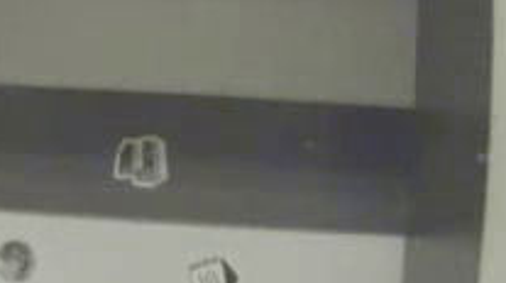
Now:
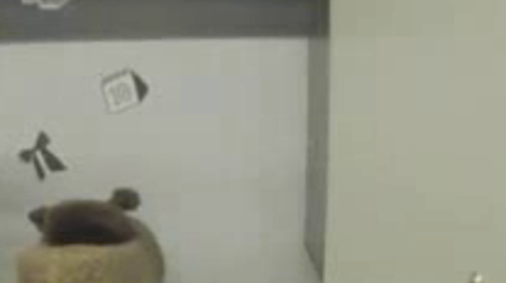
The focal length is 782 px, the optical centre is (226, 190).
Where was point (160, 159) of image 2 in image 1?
out of view
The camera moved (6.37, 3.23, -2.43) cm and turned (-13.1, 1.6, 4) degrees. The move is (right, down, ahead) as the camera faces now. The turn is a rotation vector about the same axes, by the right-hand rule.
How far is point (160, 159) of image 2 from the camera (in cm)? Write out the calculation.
Same point in image 1: out of view, so can't triangulate
Depth by eye ≈ 70.6 cm
